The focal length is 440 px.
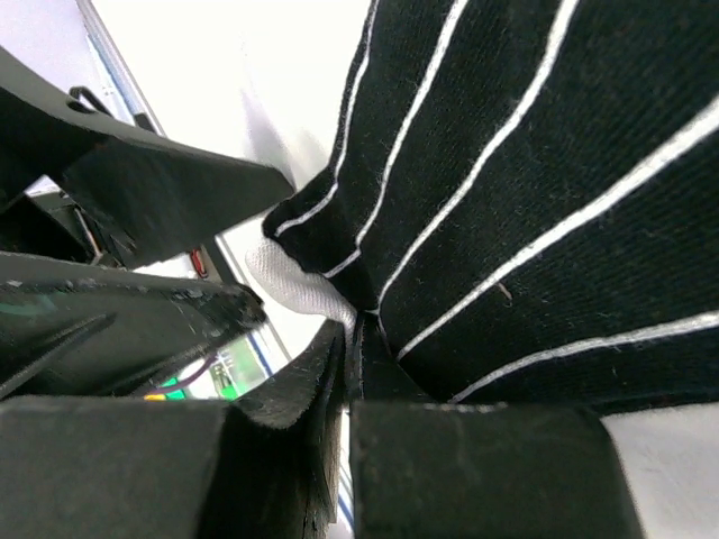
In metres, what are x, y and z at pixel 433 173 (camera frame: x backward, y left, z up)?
(-0.088, -0.013, 0.019)

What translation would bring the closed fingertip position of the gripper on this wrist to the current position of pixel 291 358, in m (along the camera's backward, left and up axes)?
(-0.142, 0.046, -0.042)

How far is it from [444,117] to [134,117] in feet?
1.30

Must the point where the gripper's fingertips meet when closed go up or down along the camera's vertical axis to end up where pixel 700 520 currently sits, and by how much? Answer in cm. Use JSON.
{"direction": "down", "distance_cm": 2.2}

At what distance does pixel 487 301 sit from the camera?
87mm

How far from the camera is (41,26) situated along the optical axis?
48.3cm

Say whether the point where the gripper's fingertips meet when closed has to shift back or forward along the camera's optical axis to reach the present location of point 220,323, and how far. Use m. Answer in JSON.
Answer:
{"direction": "back", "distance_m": 0.038}

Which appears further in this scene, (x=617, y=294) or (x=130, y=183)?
(x=130, y=183)

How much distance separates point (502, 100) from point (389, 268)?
5.4 centimetres

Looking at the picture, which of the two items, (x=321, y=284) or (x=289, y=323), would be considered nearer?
(x=321, y=284)

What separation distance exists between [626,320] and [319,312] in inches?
3.56

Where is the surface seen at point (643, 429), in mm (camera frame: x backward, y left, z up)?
(-72, -45, -27)

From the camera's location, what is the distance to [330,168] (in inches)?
4.70

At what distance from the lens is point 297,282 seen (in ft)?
0.45

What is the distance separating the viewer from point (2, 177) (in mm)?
149

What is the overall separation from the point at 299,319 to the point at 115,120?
0.13 m

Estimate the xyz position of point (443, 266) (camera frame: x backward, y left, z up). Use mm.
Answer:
(-95, -16, 0)

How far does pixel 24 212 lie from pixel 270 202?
0.09 m

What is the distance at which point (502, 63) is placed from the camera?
0.216 ft

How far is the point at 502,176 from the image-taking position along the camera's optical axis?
0.243 feet

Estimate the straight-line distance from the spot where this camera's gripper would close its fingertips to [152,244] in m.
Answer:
0.09

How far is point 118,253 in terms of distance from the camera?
183 mm

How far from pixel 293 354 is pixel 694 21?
26.2 centimetres

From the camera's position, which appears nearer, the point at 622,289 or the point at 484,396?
the point at 622,289

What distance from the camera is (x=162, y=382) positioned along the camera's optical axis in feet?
0.40

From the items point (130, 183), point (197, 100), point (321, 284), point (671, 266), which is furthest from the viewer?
point (197, 100)

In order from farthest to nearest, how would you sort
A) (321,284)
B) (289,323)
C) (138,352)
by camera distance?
(289,323), (321,284), (138,352)
